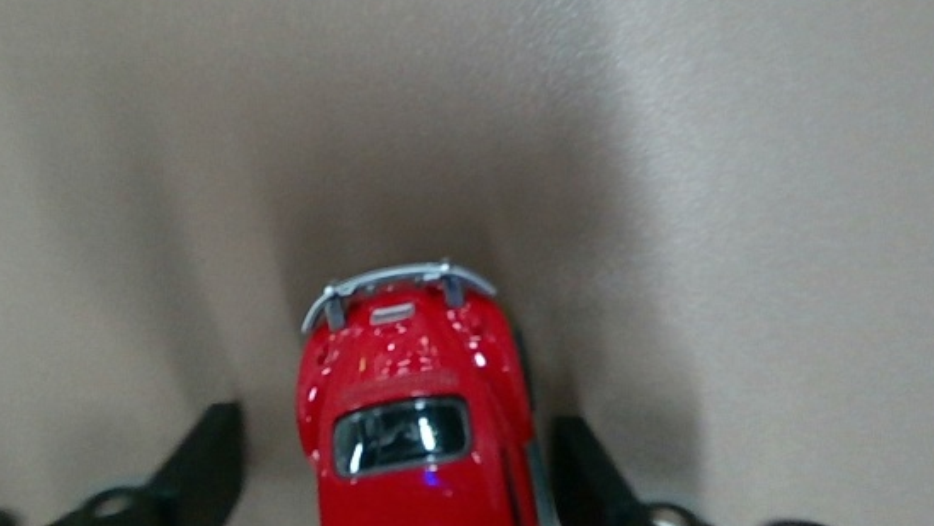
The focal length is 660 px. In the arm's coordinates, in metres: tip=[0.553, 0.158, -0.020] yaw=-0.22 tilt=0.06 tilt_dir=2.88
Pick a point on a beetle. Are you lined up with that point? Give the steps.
Beetle: at (417, 465)
Where the gripper would land: (403, 434)
Offset right in the picture ~ 0.009 m
Offset up in the picture ~ 0.024 m (as if seen from straight overhead; perspective puts the point's pixel below the landing spot)
Picture right, in the arm's axes = (cos(yaw), sin(yaw)) = (cos(-0.22), sin(-0.22)) = (0.976, -0.218)
Picture up, in the arm's axes = (-sin(yaw), cos(yaw)) = (0.218, 0.976)
Move = offset right * picture right + offset up * picture up = 0.009 * (0.976, -0.218) + 0.024 * (0.218, 0.976) = (0.014, 0.021) m
Goal = tip + move = (0.553, 0.158) + (0.014, 0.021) = (0.567, 0.179) m
Distance to move = sqrt(0.014**2 + 0.021**2) = 0.025 m
Lined up (within 0.02 m)? 0.025 >= 0.02, so no
